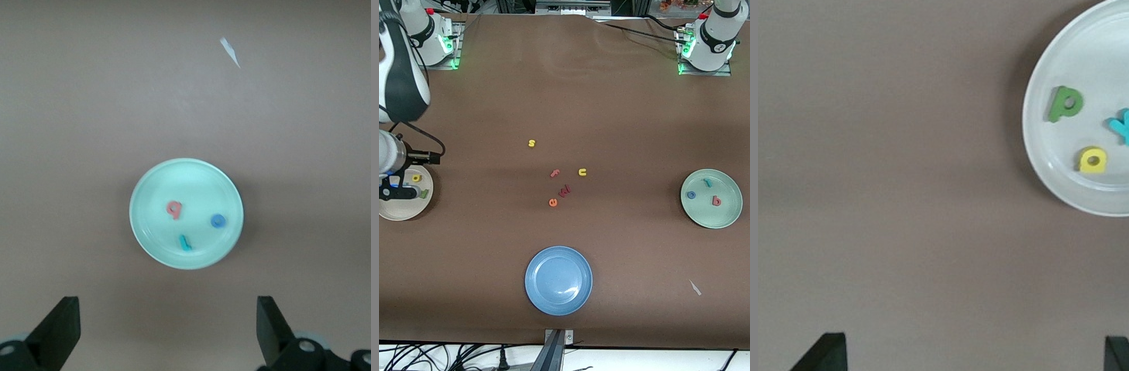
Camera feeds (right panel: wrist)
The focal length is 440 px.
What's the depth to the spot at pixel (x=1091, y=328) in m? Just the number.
0.492

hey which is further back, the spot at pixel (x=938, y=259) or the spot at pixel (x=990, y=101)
spot at pixel (x=938, y=259)

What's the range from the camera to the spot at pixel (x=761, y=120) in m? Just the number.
0.397

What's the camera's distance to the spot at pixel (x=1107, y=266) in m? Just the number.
0.453

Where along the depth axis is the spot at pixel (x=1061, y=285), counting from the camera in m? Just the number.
0.466

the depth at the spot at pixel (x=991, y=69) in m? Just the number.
0.369

